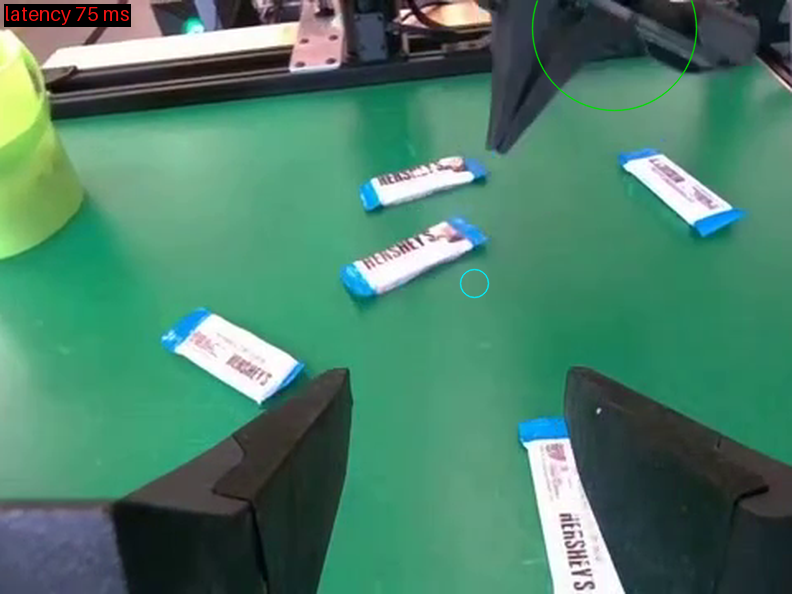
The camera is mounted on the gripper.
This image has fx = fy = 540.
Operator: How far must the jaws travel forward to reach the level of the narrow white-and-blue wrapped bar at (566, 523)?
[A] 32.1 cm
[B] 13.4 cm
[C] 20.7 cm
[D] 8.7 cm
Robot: D
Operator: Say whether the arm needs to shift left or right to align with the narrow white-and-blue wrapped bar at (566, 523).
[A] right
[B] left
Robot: A
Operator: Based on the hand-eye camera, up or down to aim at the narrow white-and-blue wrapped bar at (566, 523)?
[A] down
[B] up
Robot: A
